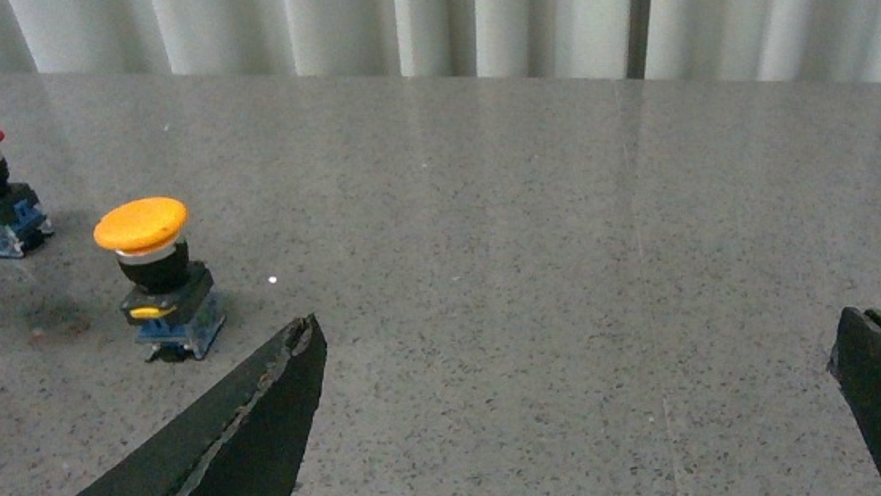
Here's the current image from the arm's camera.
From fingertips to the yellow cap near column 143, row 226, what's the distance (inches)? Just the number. 9.8
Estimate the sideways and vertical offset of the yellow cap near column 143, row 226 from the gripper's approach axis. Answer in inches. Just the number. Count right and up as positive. (-6.8, -3.3)
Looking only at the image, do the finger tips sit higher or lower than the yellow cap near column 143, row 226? lower
